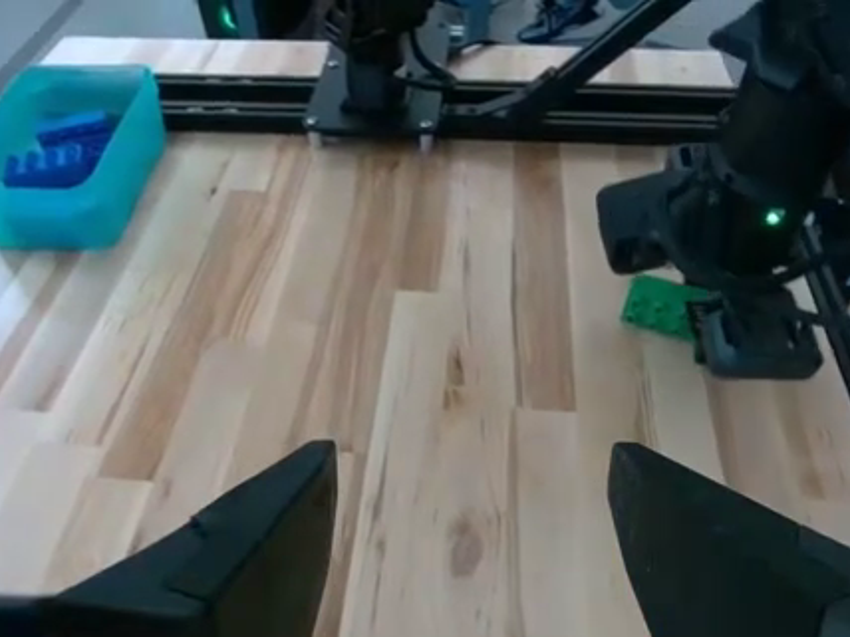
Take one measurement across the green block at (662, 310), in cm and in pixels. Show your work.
Real size ~ 3.5 cm
Opposite edges: (656, 330), (671, 283)
Size in the image = sqrt((671 - 656)**2 + (330 - 283)**2) = 49 px
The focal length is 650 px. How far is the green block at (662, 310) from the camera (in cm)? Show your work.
Depth = focal length * real size / size in the image = 650 * 3.5 / 49 = 46.4 cm
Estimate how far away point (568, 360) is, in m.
0.450
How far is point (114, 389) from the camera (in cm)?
44.6
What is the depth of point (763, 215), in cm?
33.0
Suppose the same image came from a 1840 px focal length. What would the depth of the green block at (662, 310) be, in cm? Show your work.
Depth = focal length * real size / size in the image = 1840 * 3.5 / 49 = 131.4 cm
